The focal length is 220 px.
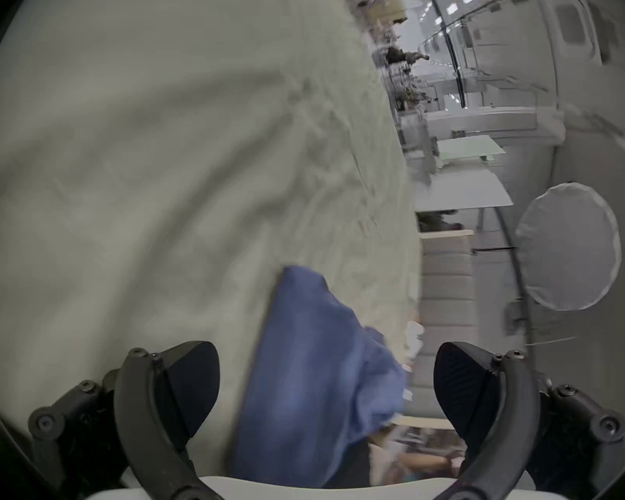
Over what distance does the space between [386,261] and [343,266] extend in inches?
10.05

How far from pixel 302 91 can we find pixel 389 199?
0.43 meters

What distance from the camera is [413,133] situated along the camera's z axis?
15.215ft

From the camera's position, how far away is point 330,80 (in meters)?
0.26

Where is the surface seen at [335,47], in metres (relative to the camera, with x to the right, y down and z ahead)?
(0.035, -0.383, 0.298)

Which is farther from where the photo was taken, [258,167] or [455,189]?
[455,189]

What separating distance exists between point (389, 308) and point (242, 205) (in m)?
0.51

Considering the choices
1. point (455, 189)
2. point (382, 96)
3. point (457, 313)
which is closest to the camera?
point (382, 96)

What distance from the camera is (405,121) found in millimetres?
4600

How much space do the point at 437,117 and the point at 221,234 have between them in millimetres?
6534

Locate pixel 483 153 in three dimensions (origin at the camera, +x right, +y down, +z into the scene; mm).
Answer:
(3091, -1735, 2923)

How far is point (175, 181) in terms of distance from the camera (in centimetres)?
9.8

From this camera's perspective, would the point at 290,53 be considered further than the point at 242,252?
Yes

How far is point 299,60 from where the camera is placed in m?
0.19

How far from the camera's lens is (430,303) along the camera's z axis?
3.473ft

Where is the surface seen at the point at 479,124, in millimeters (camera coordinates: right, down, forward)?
(4362, -3301, 4045)

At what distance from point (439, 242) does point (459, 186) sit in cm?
235.4

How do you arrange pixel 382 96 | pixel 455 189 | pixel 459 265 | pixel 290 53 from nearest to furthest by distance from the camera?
pixel 290 53
pixel 382 96
pixel 459 265
pixel 455 189

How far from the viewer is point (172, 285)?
0.10m

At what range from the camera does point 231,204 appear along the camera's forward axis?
13.3 cm

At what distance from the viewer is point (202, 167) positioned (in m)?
0.11

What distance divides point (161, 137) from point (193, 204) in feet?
0.14

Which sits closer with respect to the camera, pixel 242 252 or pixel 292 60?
pixel 242 252
